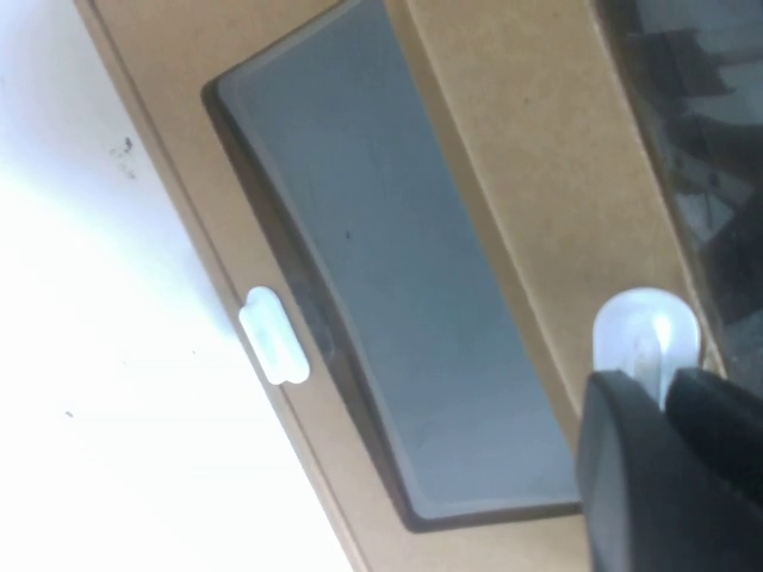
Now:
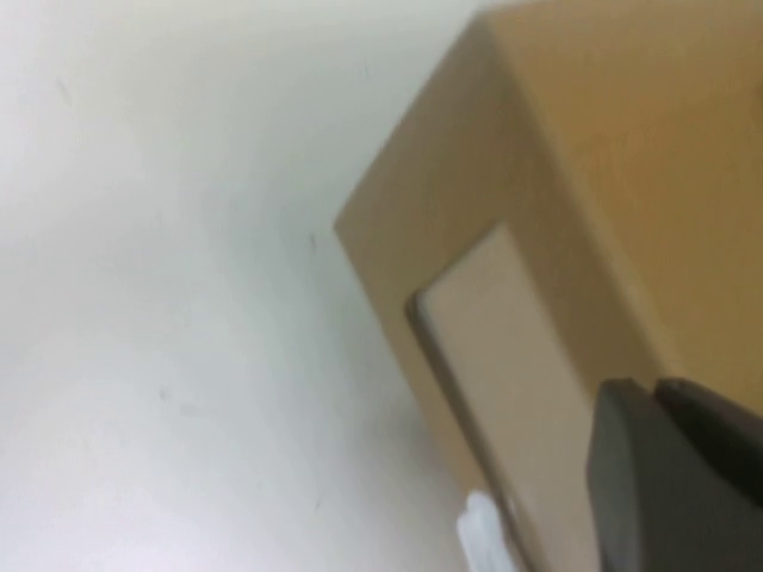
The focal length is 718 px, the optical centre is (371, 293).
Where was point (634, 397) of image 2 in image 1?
on the gripper
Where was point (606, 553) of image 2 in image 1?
on the gripper
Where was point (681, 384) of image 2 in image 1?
on the gripper
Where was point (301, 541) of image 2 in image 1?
out of view
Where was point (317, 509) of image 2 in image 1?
out of view
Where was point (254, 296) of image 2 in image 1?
out of view
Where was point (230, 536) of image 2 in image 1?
out of view
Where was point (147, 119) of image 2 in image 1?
out of view
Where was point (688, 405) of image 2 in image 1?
on the gripper
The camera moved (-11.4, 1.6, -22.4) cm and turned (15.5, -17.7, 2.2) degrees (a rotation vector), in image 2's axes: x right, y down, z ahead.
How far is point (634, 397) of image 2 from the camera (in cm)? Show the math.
Same point in image 1: it moves with the camera, so can't triangulate
Estimated depth: about 10.5 cm
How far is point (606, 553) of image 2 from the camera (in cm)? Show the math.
Same point in image 1: it moves with the camera, so can't triangulate
Estimated depth: about 10.8 cm
